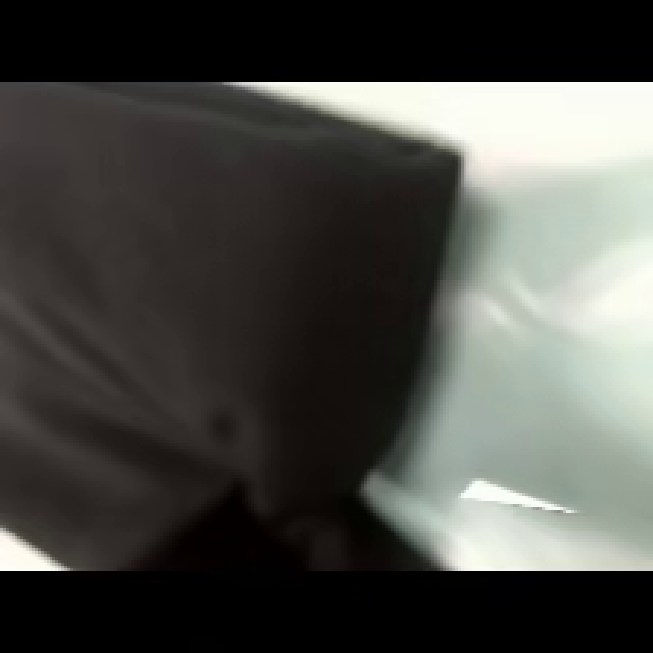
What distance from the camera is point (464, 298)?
0.126 meters

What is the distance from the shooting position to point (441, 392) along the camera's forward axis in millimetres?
139

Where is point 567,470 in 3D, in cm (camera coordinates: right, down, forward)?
(5.4, 2.0, 12.7)

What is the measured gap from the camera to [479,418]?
135 mm

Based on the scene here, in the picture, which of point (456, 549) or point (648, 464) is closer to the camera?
point (648, 464)

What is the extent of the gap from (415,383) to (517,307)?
0.102ft

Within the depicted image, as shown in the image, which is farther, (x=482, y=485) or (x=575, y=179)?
(x=482, y=485)

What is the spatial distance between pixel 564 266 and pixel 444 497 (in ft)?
0.210

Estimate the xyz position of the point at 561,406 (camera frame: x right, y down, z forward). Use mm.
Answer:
(50, 8, 121)

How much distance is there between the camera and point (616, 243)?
10.0 centimetres

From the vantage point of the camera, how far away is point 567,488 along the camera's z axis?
0.421ft

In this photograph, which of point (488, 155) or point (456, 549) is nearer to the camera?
point (488, 155)

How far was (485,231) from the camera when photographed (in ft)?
0.381

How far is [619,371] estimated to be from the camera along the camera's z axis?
110 millimetres

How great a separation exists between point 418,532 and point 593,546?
0.136ft

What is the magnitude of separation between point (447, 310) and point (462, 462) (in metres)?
0.035

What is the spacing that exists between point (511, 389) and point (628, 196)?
0.042 meters

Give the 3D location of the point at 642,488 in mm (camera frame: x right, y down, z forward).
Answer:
(63, 22, 117)

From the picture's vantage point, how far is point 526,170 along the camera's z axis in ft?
0.344

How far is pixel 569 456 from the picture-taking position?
0.409 feet
